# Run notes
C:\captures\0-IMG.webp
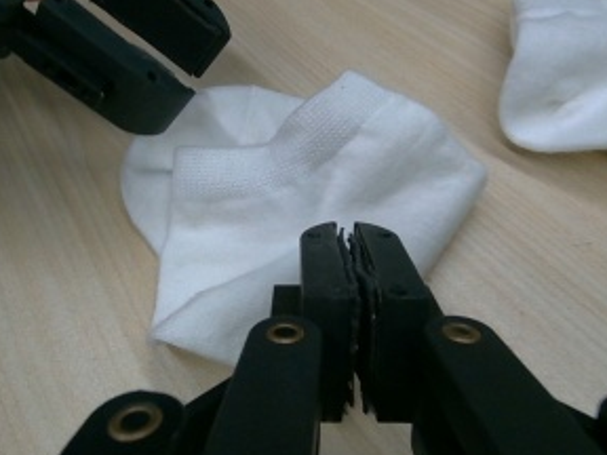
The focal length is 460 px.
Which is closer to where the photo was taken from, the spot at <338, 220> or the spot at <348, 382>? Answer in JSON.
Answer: {"value": "spot at <348, 382>"}
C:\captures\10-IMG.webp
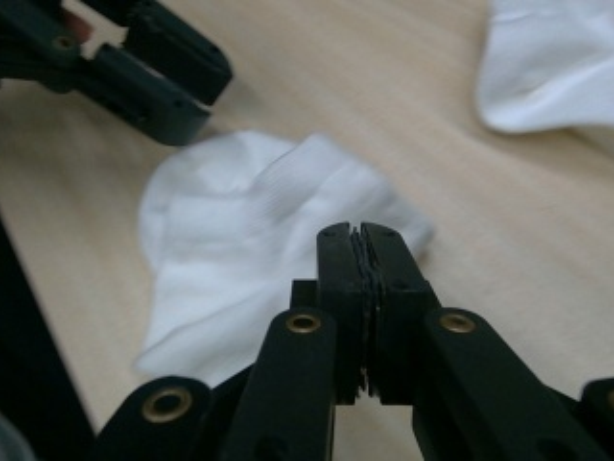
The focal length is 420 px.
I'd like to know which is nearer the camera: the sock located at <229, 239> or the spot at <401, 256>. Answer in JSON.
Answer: {"value": "spot at <401, 256>"}
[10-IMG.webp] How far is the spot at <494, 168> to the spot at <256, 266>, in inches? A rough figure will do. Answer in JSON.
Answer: {"value_in": 4}
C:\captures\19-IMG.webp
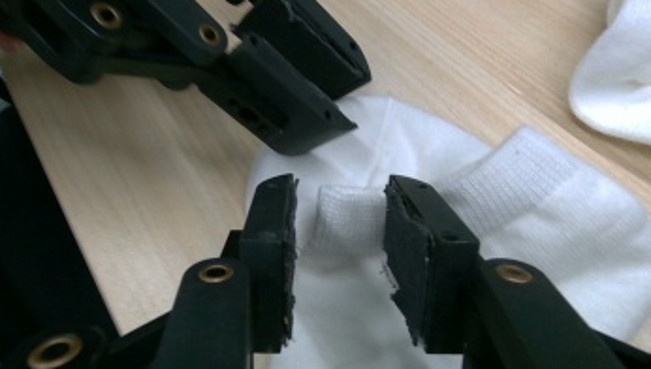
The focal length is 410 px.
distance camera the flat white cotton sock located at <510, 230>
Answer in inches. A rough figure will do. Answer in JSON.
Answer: {"value_in": 4}
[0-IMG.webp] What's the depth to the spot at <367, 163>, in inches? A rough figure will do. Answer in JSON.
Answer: {"value_in": 5}
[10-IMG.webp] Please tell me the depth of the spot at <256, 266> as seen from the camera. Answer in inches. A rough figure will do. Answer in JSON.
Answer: {"value_in": 5}
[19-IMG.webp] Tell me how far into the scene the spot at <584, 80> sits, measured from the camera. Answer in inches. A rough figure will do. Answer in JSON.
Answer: {"value_in": 5}
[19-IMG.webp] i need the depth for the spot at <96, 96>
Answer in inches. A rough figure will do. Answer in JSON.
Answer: {"value_in": 6}
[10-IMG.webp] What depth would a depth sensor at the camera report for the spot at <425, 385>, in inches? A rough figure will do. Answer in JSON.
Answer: {"value_in": 3}
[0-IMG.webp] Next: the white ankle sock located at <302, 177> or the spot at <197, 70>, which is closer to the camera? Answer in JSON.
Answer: {"value": "white ankle sock located at <302, 177>"}
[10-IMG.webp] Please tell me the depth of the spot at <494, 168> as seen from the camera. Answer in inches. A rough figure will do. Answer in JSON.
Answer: {"value_in": 6}
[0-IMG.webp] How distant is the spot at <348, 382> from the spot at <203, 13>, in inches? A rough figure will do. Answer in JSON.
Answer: {"value_in": 5}
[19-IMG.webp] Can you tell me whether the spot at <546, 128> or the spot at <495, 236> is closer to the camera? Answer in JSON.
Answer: {"value": "spot at <495, 236>"}
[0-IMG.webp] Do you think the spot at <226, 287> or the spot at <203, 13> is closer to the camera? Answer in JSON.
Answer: {"value": "spot at <226, 287>"}
